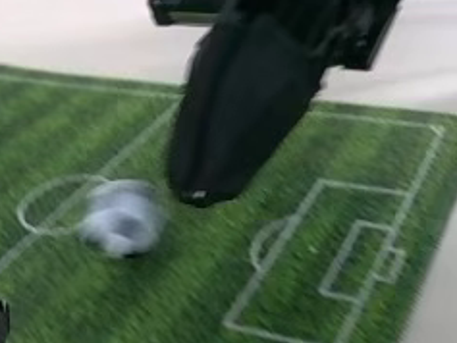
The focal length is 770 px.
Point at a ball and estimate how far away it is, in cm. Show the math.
Position in the image: (118, 222)
Edge pixels: (81, 218), (164, 218)
Span in the image = 164 - 81 = 83 px
True span ≈ 2.5 cm
Distance = focal length * true span / span in the image = 770 * 2.5 / 83 = 23.2 cm
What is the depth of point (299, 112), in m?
0.203
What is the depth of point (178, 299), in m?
0.207
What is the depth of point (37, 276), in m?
0.223
